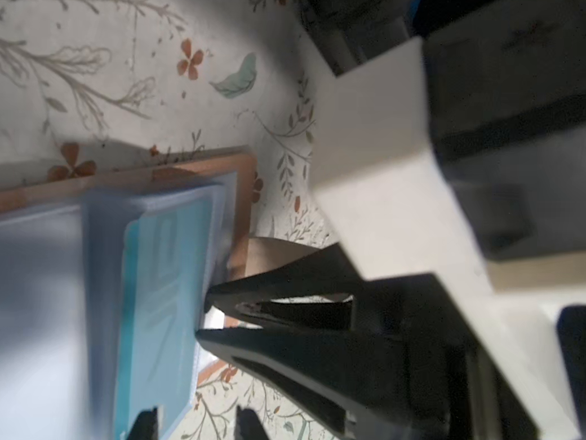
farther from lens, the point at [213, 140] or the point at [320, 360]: point at [213, 140]
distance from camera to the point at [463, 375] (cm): 11
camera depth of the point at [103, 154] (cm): 10
